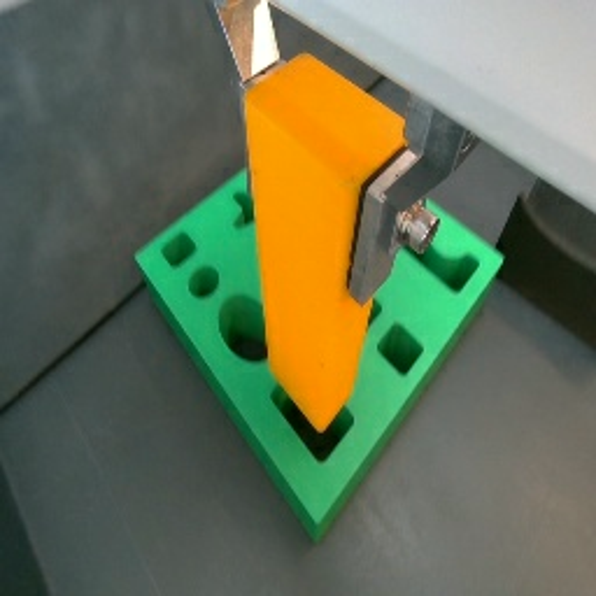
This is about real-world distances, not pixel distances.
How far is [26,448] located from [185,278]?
166mm

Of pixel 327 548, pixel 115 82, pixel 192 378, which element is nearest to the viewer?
pixel 327 548

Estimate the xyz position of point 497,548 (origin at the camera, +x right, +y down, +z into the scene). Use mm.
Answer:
(145, 130, 253)

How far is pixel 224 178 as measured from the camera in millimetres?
422

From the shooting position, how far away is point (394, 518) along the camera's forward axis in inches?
10.42

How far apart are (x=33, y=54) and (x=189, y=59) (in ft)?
0.459

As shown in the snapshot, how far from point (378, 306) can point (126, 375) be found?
0.225 meters

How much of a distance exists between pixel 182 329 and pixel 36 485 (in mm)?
147

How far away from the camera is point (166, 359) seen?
13.08 inches

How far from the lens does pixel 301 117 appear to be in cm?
12.4

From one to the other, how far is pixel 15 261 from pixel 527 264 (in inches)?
17.88

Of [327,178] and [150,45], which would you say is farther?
[150,45]

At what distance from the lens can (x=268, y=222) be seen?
0.513 ft

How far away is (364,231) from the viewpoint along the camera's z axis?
0.119m

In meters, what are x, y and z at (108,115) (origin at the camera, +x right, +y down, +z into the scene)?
(-0.175, -0.133, 0.346)

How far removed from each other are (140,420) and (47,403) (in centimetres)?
8.7

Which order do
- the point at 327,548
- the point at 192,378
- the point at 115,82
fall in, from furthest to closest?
the point at 115,82
the point at 192,378
the point at 327,548

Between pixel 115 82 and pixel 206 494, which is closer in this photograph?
pixel 206 494

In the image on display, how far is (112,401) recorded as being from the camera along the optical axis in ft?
1.032

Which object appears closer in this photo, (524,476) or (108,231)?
(524,476)

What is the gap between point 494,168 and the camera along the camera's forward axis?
0.441 meters

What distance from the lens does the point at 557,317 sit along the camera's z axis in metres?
0.336

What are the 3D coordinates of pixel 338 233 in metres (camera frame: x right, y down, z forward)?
(0.016, -0.017, 0.124)
